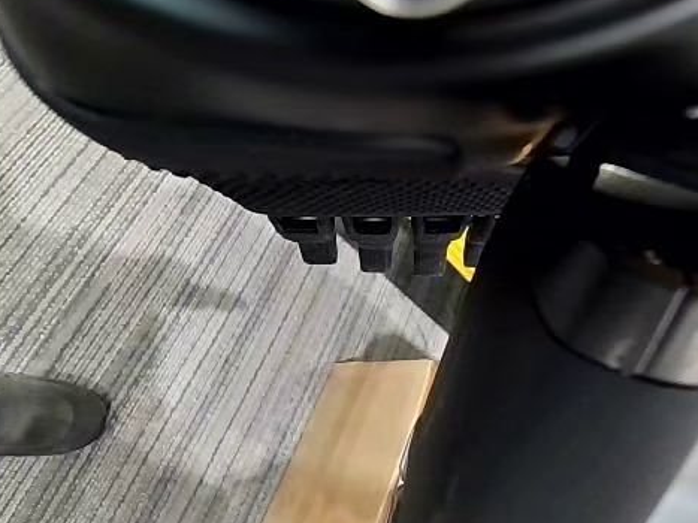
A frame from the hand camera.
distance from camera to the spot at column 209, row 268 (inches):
22.8
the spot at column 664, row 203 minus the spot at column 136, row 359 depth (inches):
-18.2
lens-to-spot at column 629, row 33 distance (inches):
1.7
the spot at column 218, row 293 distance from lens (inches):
22.6
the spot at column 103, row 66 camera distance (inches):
2.2
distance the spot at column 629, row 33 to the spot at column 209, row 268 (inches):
22.4
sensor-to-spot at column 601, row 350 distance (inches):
2.2
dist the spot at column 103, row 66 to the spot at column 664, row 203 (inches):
2.7
